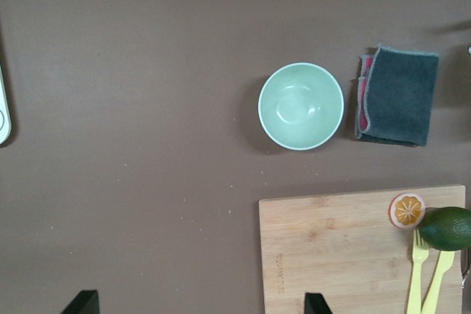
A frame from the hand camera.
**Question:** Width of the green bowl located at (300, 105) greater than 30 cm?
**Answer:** no

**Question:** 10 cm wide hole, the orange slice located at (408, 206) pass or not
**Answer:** yes

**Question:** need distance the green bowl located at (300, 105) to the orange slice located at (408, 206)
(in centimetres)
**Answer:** 23.3

